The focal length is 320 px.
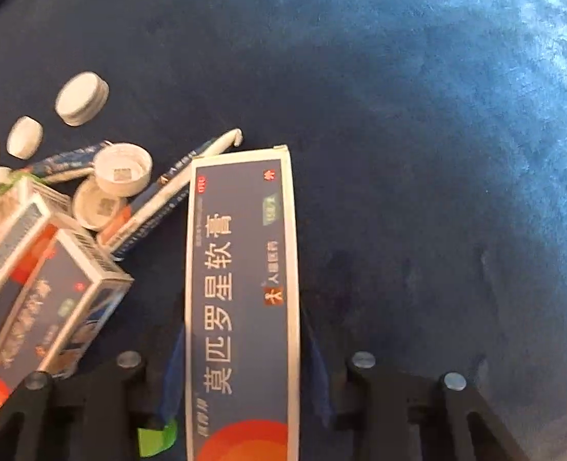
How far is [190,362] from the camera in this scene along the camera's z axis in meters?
0.10

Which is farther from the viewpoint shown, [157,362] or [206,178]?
[206,178]

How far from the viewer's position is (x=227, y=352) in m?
0.10

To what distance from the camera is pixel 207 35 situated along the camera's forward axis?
0.745 ft

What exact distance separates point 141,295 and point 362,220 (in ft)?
0.47

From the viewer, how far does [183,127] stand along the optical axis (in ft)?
0.69

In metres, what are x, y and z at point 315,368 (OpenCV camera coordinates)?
(0.010, 0.040, 0.086)

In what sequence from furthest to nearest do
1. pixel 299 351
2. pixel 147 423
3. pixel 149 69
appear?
1. pixel 149 69
2. pixel 299 351
3. pixel 147 423

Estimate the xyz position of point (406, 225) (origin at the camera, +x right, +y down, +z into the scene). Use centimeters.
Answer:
(7.2, -0.3, 17.4)

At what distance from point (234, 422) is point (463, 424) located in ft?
0.23

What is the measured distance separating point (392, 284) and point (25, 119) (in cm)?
37.1

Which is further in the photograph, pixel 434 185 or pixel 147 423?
pixel 434 185

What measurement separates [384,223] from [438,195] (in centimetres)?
4.1

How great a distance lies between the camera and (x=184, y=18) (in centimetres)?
23.7

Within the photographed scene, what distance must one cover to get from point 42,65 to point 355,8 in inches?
14.25

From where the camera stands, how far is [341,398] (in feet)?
0.23

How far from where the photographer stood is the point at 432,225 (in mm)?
172

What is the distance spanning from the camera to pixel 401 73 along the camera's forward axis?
0.19m

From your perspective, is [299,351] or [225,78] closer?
[299,351]

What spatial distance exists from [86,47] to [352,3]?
0.28m

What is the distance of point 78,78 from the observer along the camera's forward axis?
22.5 cm

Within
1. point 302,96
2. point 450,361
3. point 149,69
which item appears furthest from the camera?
point 149,69

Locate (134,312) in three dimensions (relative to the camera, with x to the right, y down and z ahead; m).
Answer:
(-0.093, 0.052, 0.179)
